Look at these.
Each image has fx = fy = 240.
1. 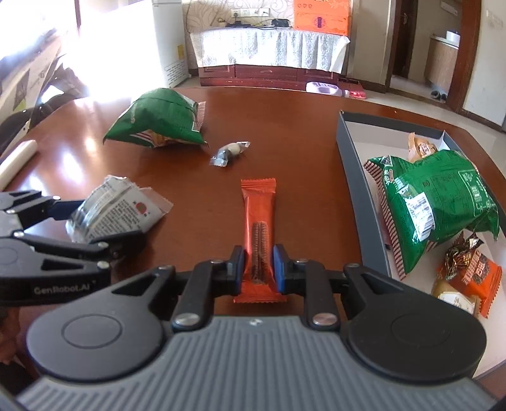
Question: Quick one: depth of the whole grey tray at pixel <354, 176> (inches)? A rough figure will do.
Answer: roughly 8 inches

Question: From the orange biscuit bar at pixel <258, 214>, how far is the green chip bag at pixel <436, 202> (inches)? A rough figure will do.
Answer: roughly 5 inches

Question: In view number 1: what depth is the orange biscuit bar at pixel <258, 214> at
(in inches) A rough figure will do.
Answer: roughly 7 inches

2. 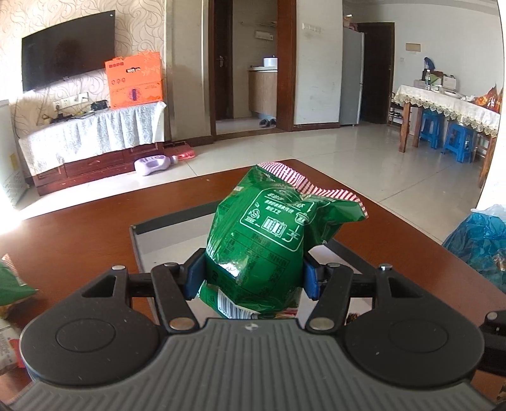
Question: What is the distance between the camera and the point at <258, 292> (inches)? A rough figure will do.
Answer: roughly 4 inches

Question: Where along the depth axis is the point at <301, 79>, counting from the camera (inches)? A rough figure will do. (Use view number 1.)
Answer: roughly 67 inches

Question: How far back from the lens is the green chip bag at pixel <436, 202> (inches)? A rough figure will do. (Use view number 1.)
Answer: roughly 5 inches

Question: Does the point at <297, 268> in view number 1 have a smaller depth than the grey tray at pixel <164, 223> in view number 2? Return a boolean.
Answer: true

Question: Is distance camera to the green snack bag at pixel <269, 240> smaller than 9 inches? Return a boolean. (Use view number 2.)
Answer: true

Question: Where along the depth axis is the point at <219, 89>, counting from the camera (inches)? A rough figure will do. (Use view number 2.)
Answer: roughly 134 inches

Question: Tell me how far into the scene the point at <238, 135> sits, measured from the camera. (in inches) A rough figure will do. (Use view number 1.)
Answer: roughly 12 inches

